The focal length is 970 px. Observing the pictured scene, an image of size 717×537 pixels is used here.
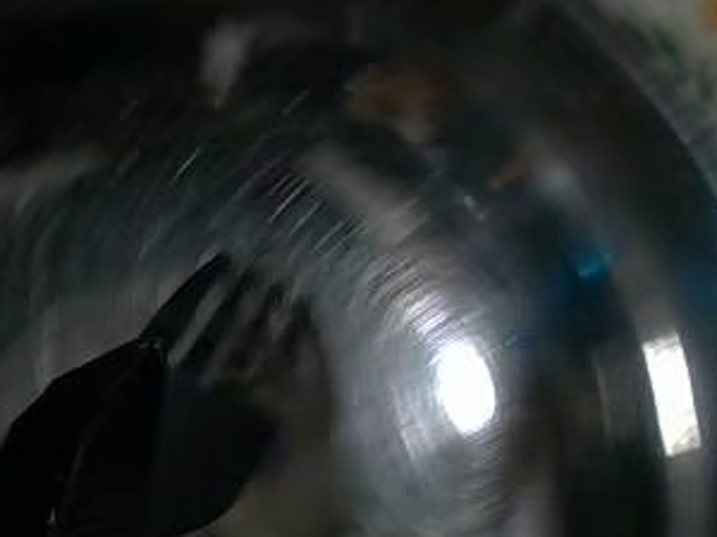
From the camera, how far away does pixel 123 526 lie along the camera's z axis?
3.60 inches

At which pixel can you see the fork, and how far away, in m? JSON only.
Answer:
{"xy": [230, 330], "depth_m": 0.169}

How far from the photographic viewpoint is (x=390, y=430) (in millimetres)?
173

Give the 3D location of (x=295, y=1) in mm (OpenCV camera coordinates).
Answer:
(-11, -46, 163)

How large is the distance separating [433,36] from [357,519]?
3.36 inches

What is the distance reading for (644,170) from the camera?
16.0 cm

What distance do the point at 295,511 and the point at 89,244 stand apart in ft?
0.19

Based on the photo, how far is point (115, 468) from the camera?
90mm

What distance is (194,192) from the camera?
17.1 centimetres

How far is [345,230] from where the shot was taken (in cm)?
17.4

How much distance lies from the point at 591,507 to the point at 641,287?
3.9 centimetres

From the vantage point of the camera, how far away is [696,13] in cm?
24.1

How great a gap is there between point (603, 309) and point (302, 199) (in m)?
0.06

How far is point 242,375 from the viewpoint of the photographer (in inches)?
6.64

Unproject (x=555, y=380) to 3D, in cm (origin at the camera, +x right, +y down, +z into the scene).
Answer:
(3.4, 1.9, 16.7)
